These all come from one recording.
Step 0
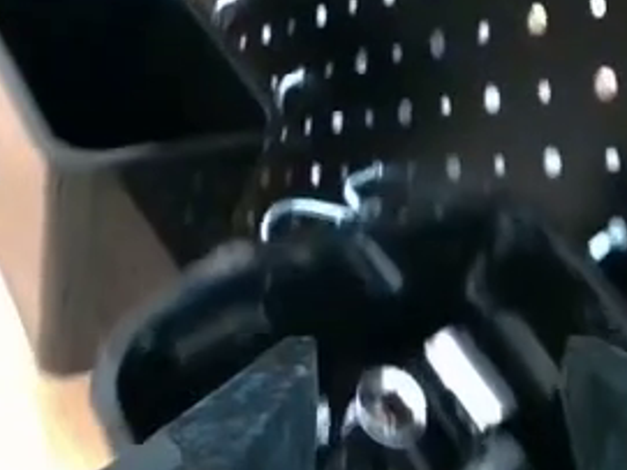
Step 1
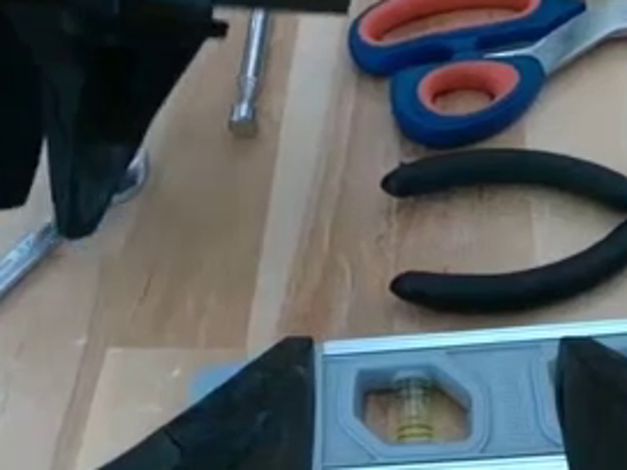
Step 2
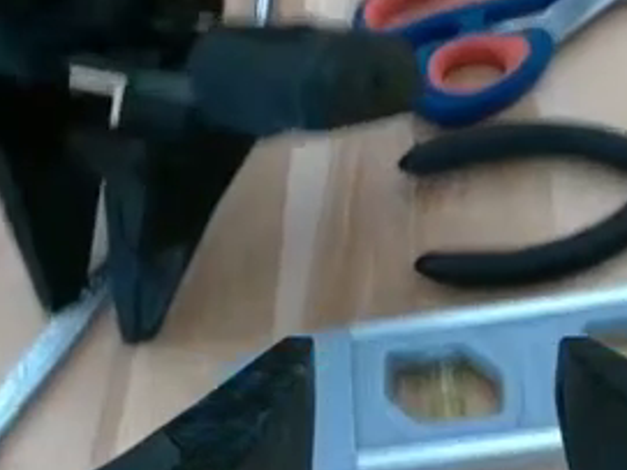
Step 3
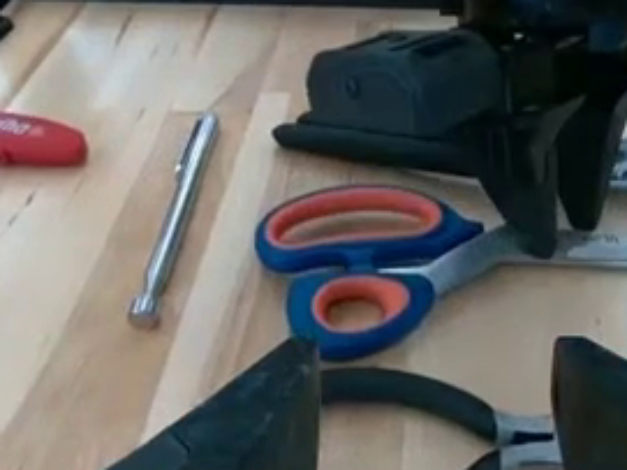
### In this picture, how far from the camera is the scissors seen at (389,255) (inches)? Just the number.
12

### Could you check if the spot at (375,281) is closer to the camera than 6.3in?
no

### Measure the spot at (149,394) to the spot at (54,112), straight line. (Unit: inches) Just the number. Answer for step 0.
8

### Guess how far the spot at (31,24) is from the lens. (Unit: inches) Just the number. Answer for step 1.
8

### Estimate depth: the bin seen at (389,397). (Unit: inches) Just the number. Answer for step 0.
7

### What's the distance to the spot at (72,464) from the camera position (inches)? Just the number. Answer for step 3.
10

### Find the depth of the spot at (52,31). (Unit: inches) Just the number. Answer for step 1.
8

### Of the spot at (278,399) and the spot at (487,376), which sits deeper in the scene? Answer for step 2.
spot at (487,376)

